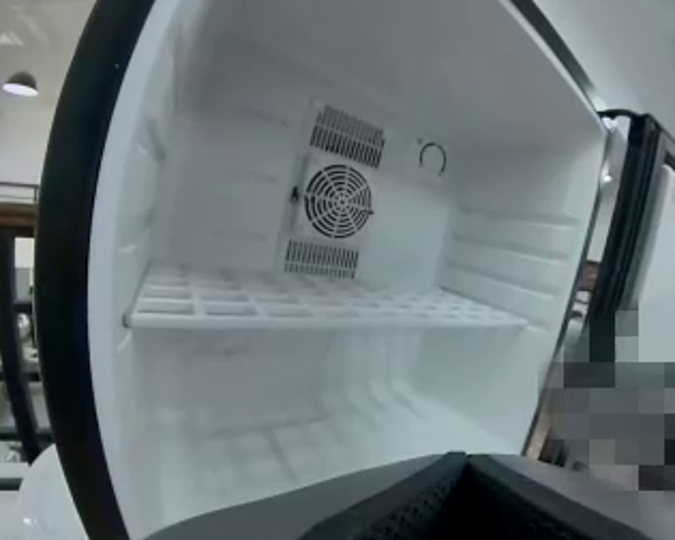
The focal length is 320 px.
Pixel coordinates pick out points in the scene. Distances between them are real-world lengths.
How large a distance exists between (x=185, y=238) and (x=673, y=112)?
4.07 meters

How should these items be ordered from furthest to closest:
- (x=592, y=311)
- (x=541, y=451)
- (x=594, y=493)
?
(x=541, y=451) > (x=592, y=311) > (x=594, y=493)

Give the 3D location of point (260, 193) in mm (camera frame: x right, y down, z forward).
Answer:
(-79, -76, 341)

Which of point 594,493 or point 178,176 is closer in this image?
point 594,493

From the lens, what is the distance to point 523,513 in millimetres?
59

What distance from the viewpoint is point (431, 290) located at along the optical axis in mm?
438

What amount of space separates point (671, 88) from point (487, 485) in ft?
12.96

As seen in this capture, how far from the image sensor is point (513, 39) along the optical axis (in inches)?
7.55

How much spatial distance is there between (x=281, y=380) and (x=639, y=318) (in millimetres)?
423

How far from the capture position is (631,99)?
150.2 cm

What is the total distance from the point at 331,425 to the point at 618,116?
0.48 metres

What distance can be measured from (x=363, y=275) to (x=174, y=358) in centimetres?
22.9

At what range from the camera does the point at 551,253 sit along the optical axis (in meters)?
0.30

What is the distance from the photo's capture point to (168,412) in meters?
0.33

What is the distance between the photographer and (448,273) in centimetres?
43.7

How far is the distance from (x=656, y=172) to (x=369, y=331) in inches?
15.79

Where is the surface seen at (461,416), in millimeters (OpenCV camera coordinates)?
(156, 200, 386)

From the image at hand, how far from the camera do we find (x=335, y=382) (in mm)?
422

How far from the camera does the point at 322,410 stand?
39.6 centimetres

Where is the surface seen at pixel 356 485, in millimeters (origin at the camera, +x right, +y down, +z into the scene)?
(2, 57, 78)

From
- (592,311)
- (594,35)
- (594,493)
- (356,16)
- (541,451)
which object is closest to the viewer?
(594,493)

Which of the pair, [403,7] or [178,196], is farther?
[178,196]

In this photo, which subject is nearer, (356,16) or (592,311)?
(356,16)
